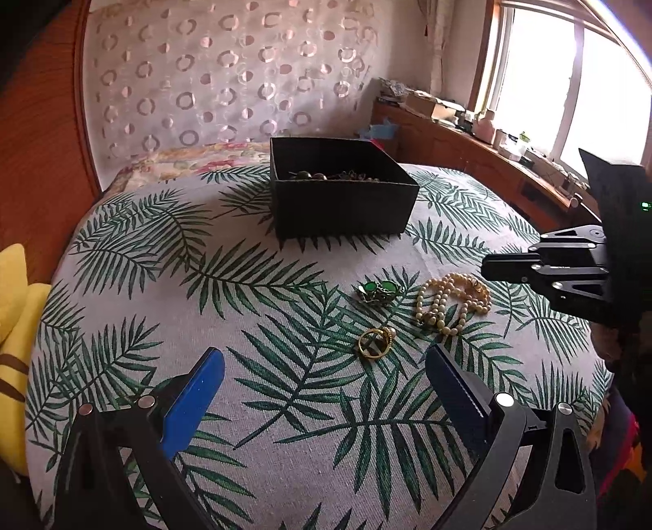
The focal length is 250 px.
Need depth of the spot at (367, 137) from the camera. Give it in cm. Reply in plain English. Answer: Relative to the camera, the spot at (367, 137) sits at a depth of 165.0 cm.
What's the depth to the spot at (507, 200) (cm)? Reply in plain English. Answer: The distance between the lens and the spot at (507, 200) is 104.7 cm.
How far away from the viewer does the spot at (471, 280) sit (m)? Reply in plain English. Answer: The distance between the lens and the spot at (471, 280) is 0.202 m.
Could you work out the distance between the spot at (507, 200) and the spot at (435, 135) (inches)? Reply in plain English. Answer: The segment joining the spot at (507, 200) and the spot at (435, 135) has a length of 26.9 in.
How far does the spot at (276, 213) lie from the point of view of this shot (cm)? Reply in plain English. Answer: The depth of the spot at (276, 213) is 19.7 cm.
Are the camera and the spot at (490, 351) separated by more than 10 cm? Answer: Yes
